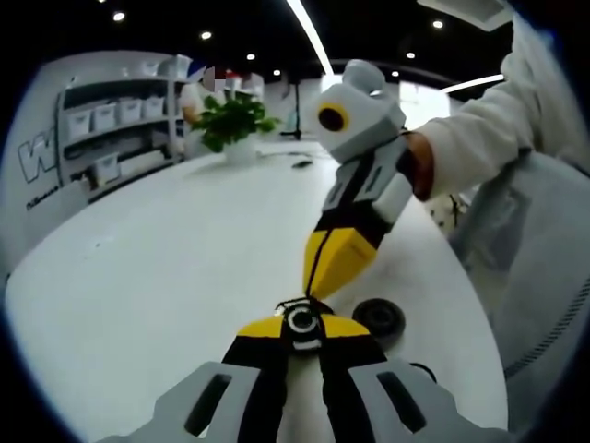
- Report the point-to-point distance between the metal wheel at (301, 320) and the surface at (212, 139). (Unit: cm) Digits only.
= 75.4
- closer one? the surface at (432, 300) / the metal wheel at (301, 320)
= metal wheel at (301, 320)
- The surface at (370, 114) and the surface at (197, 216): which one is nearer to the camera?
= surface at (370, 114)
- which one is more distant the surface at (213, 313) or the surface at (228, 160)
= surface at (228, 160)
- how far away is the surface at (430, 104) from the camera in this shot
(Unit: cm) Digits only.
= 366.1
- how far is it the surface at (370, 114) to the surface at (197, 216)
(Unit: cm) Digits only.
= 31.2
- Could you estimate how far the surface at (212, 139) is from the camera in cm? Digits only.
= 66.0
